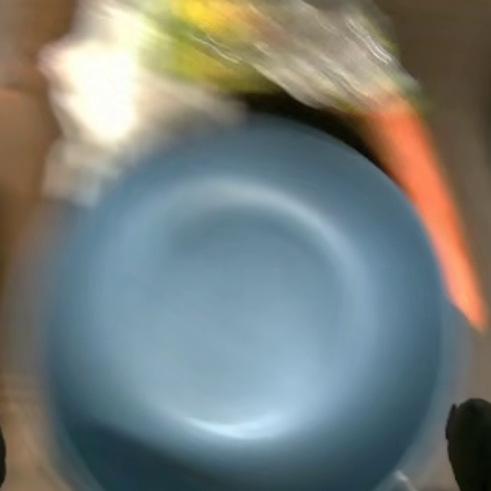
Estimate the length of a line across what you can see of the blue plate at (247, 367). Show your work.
True size ≈ 19.3 cm
Edges: (48, 385), (441, 284)
Size in pixels = √((441 − 48)² + (385 − 284)²) = 406 px
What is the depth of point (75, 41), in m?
0.28
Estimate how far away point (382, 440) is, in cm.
25.2
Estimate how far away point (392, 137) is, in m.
0.26
